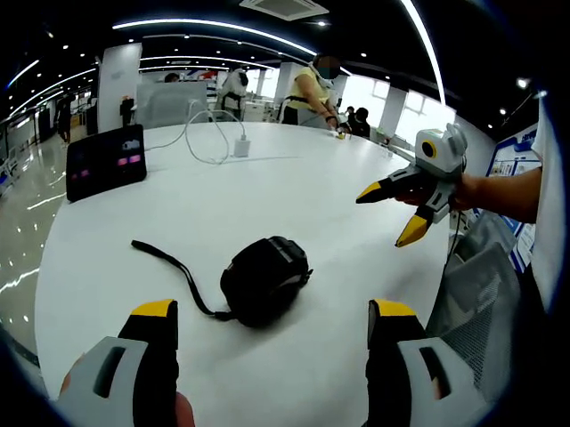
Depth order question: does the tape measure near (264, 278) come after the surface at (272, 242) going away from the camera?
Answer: No.
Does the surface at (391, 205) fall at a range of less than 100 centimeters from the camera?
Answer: Yes.
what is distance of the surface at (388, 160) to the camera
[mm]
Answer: 1163 millimeters.
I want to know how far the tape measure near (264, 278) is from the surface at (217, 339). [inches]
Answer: 3.7 inches.
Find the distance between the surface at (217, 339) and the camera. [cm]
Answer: 15.6 centimeters.
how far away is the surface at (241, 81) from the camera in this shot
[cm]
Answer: 210.0 centimeters.
